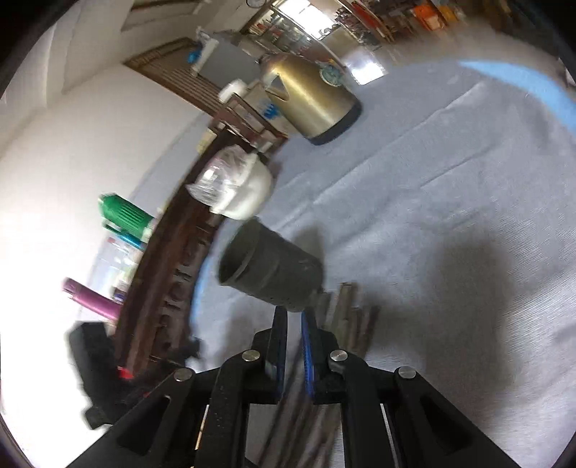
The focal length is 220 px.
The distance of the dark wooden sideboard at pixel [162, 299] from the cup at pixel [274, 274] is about 0.49 m.
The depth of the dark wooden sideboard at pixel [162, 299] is 0.54 m.
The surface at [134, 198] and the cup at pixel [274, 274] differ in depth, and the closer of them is the cup at pixel [274, 274].
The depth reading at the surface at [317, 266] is 0.26 m.
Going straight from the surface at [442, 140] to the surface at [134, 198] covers 1.86 m.
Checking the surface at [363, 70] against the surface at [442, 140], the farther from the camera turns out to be the surface at [363, 70].
